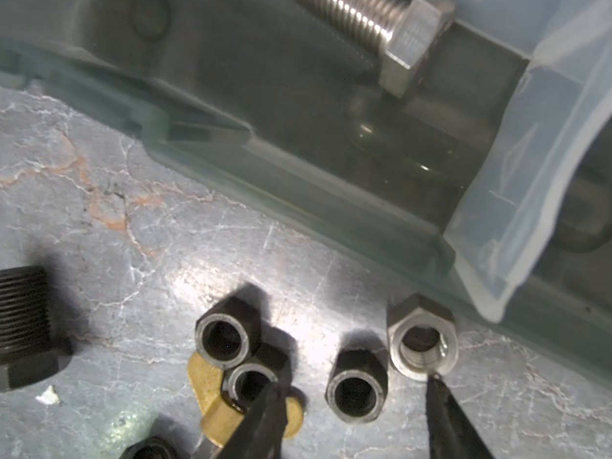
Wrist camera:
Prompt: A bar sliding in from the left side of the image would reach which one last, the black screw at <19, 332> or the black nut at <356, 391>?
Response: The black nut

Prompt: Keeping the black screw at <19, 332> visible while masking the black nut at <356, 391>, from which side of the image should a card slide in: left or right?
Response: Right

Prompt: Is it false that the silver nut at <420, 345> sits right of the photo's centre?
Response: No

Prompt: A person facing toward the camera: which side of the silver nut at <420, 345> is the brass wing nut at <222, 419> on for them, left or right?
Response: Right

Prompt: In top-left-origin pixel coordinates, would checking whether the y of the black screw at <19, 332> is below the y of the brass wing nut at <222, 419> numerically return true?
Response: Yes

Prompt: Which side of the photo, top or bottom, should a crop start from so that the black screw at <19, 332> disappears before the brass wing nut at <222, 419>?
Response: Top

